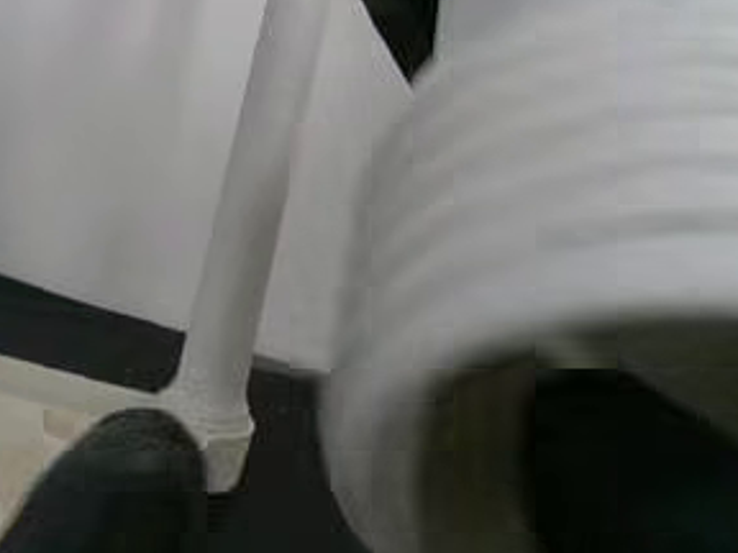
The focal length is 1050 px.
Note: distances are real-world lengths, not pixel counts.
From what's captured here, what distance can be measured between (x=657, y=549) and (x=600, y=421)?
0.47 inches

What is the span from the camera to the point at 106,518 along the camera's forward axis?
7.4 cm

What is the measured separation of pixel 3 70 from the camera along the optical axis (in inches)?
31.16

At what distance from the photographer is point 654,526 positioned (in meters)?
0.069

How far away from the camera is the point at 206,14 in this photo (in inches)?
30.60

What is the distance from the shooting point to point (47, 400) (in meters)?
0.532

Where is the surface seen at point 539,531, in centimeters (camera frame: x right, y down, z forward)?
(1.3, 2.0, 8.2)

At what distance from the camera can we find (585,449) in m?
0.077

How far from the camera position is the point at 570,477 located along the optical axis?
7.7 centimetres

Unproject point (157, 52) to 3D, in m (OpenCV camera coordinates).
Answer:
(-0.159, -0.167, 0.784)

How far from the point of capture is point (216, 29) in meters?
0.778

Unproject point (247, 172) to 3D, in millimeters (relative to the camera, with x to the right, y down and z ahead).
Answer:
(-67, -55, 568)

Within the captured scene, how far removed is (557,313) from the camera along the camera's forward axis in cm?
7.5
